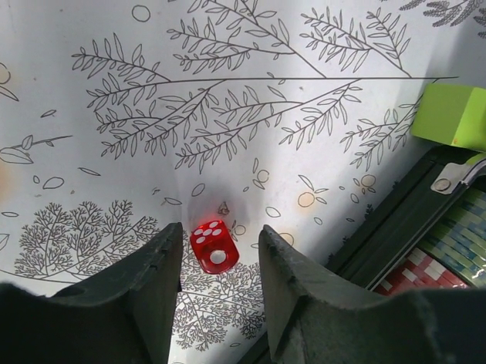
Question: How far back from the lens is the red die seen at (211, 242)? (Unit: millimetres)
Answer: Around 140 mm

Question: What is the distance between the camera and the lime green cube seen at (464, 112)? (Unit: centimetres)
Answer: Around 13.6 cm

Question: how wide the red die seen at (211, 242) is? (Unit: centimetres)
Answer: Around 1.7 cm

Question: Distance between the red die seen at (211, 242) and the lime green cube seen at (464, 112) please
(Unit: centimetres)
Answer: Around 11.8 cm

